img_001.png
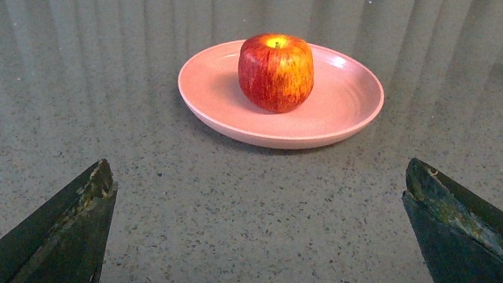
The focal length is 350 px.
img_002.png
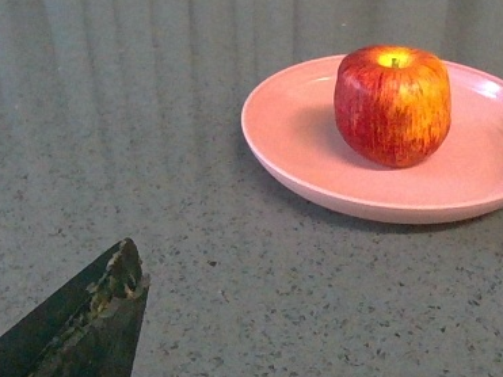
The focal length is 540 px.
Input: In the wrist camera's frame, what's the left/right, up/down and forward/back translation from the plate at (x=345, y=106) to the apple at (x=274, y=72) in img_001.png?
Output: 0.075m left, 0.031m up, 0.042m back.
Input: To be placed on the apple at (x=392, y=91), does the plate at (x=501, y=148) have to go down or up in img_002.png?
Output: Up.
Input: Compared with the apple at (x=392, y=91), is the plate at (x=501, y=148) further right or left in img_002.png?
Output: Right.
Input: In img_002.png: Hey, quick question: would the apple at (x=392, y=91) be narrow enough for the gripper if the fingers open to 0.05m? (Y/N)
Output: N.
